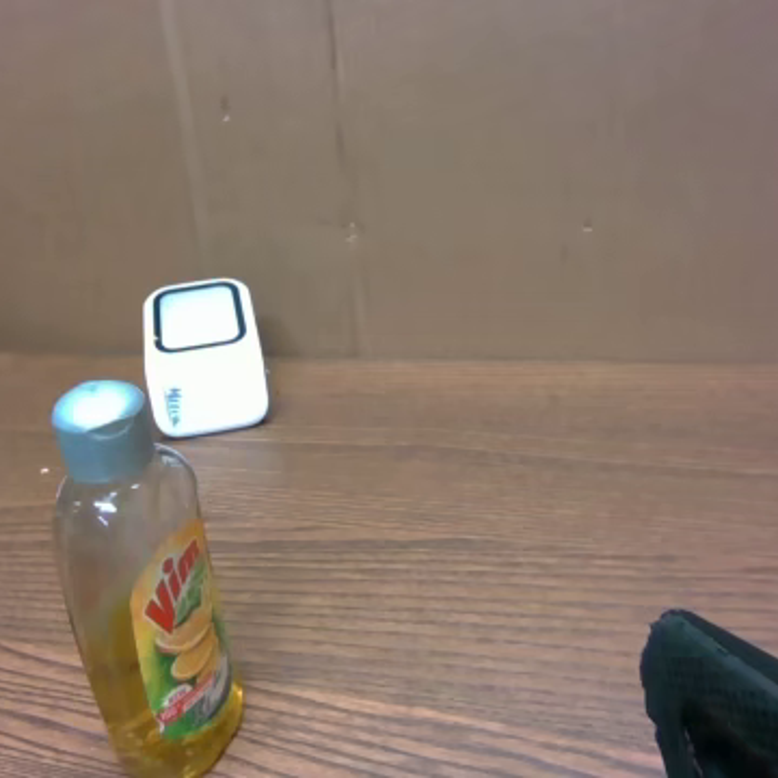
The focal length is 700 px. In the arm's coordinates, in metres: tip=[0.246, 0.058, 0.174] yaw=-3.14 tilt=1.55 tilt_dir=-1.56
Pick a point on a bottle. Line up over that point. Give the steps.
Bottle: pixel (150, 584)
Going straight down, the gripper lands: below the picture
Gap right in the picture ≈ -0.066 m
Gap up in the picture ≈ 0.118 m
Picture right, in the arm's axes = (cos(yaw), sin(yaw)) = (cos(-3.14), sin(-3.14)) = (-1.000, -0.002)
Picture up, in the arm's axes = (-sin(yaw), cos(yaw)) = (0.002, -1.000)
Move = gap right × picture right + gap up × picture up = -0.066 × (-1.000, -0.002) + 0.118 × (0.002, -1.000) = (0.066, -0.118) m
Target = tip + move = (0.246, 0.058) + (0.066, -0.118) = (0.312, -0.060) m
Length of the move = √(0.066² + (-0.118)²) = 0.135 m
Lined up already (within 0.02 m)? 0.135 ≥ 0.02, so no
